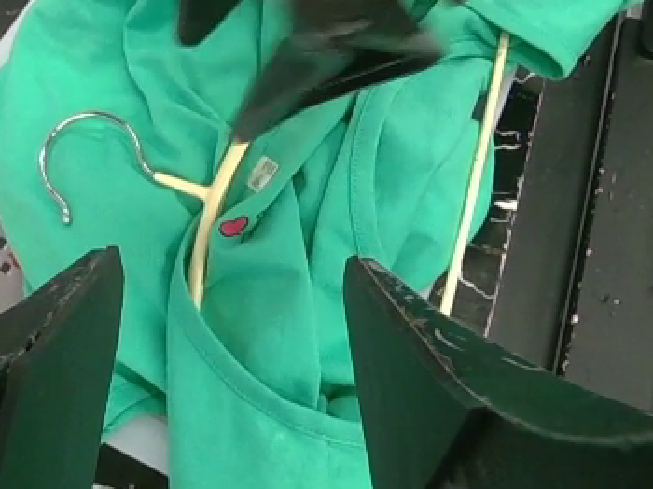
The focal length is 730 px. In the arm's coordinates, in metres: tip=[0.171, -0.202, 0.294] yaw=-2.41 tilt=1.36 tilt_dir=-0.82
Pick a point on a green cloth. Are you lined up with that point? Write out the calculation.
Green cloth: at (250, 376)
Going straight down, the gripper lands at: (280, 410)
Offset right in the image ≈ -0.011 m
Offset up in the image ≈ 0.013 m
Image right, in the arm's axes = (cos(yaw), sin(yaw)) = (cos(-2.41), sin(-2.41)) = (-0.744, -0.668)
Image up, in the arm's axes = (-sin(yaw), cos(yaw)) = (0.668, -0.744)
Move = offset right × image right + offset up × image up = -0.011 × (-0.744, -0.668) + 0.013 × (0.668, -0.744) = (0.017, -0.002) m
Goal = tip + move = (0.171, -0.202) + (0.017, -0.002) = (0.188, -0.204) m
Distance to move = √(0.017² + (-0.002)²) = 0.017 m
Lined up (within 0.02 m)? 0.017 < 0.02, so yes
